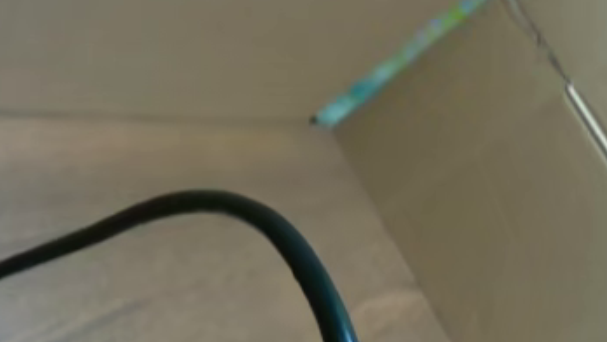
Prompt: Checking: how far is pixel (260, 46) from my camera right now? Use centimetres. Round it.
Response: 84 centimetres

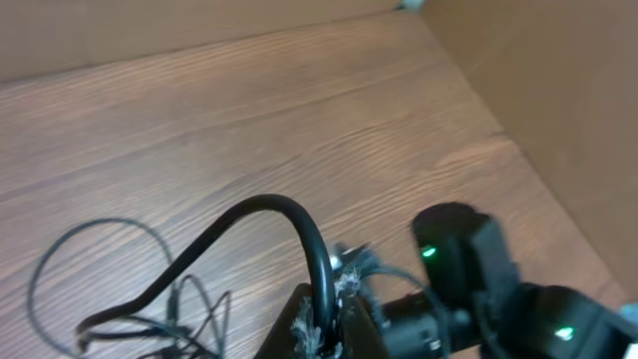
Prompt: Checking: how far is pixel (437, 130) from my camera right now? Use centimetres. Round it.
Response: 82 centimetres

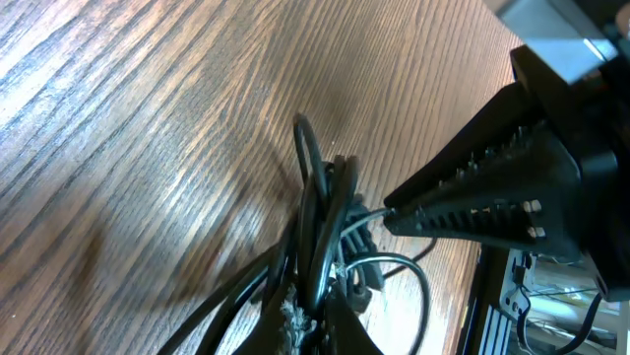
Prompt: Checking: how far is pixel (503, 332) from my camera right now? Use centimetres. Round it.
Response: 31 centimetres

